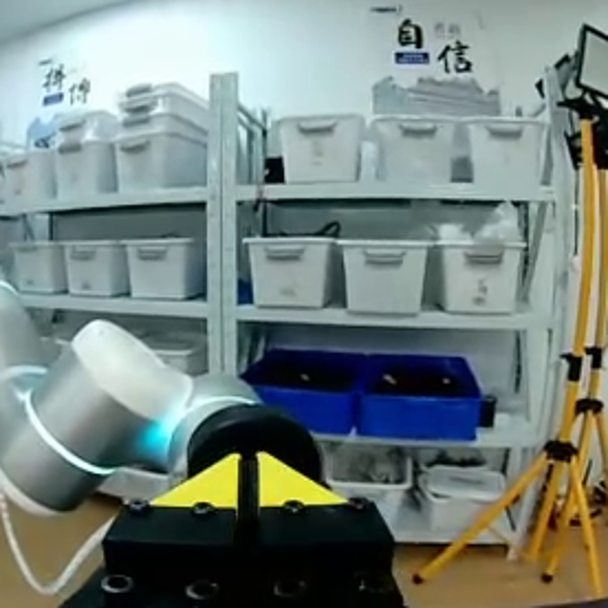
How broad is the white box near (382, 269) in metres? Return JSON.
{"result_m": 0.24}
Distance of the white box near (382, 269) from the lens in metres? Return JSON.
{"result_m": 1.40}
